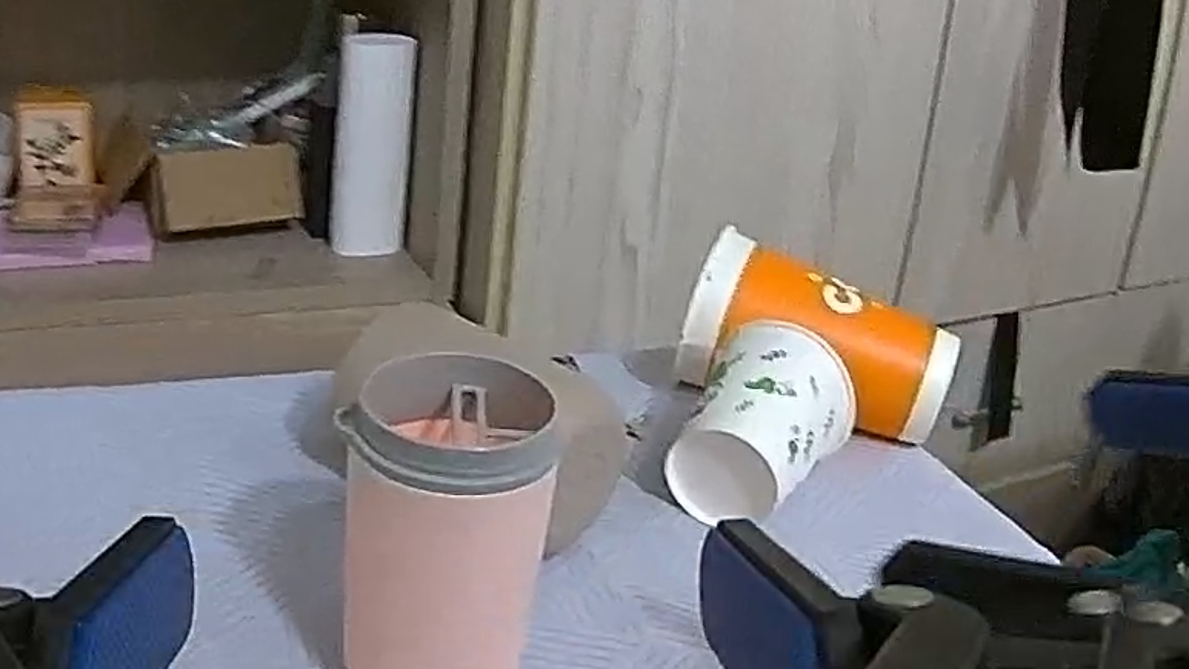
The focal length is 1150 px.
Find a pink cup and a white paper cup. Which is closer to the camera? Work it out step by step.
Pink cup: pixel (459, 442), depth ≈ 34.1 cm
White paper cup: pixel (783, 394), depth ≈ 47.2 cm
Compare the depths: 34.1 < 47.2
Closer to the camera: pink cup
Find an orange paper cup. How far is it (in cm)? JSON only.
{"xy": [902, 366], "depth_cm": 52.6}
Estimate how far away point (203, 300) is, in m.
0.856
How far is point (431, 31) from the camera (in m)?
0.868
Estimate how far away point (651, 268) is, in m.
0.882
